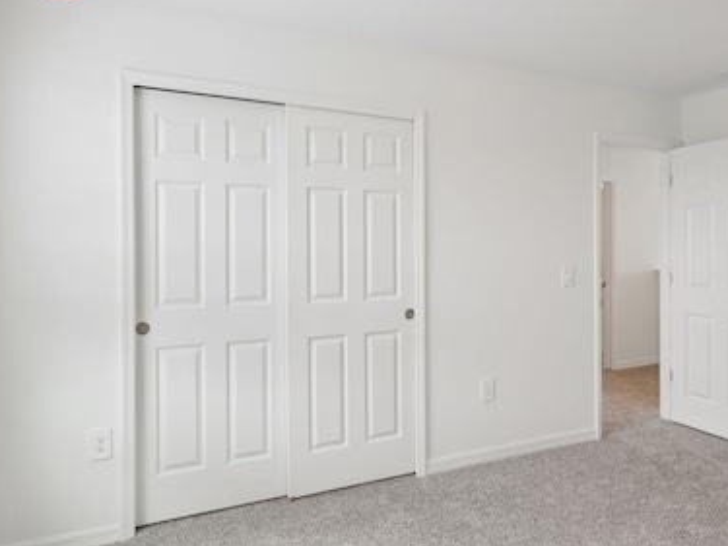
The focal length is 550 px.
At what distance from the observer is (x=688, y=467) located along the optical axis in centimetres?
306

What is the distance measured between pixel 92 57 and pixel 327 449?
211cm

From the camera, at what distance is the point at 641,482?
2875 mm

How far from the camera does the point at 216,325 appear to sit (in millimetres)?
2572

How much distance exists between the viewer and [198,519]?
255 cm

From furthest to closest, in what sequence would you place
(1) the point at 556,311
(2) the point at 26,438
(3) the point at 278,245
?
(1) the point at 556,311 > (3) the point at 278,245 > (2) the point at 26,438

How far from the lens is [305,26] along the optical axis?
8.61 feet

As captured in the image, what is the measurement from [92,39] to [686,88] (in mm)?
3581

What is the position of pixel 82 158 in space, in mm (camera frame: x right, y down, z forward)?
(-1166, -480, 2283)

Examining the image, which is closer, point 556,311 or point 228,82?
point 228,82

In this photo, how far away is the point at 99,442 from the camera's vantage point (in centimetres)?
236

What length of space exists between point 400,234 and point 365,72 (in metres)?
0.87

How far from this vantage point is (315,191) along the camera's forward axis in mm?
2727

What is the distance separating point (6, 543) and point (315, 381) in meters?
1.39

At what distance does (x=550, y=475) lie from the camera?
9.86ft

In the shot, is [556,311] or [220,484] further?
[556,311]

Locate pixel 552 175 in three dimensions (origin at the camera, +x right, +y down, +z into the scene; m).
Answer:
(1.18, -0.61, 3.37)

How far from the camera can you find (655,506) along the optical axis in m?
2.61

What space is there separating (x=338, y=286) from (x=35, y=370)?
1357 mm

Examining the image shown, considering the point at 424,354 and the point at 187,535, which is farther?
the point at 424,354

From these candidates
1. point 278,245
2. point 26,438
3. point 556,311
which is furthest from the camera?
point 556,311

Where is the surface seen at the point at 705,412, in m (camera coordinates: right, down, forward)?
(2.28, 0.93, 3.62)

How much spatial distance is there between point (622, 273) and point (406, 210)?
359 centimetres
